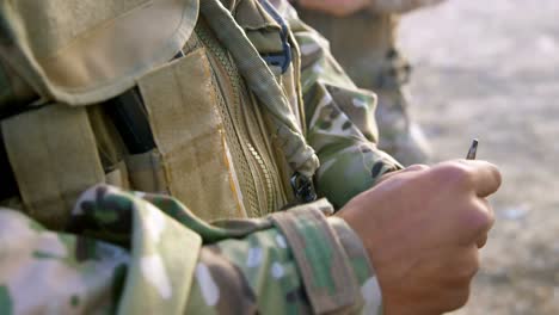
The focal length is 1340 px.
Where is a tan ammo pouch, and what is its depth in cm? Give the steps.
Pixel: (191, 137)
Edge pixels: (170, 63), (216, 218)
Apparent size = sqrt((216 - 170)^2 + (218 - 63)^2) = 162 px
True size: about 16.0 cm
Distance from the camera = focal length * true size / apparent size = 1340 * 16.0 / 162 = 132.3 cm
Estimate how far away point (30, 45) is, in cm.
122.1
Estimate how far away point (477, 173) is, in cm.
133.2
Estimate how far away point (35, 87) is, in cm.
121.6
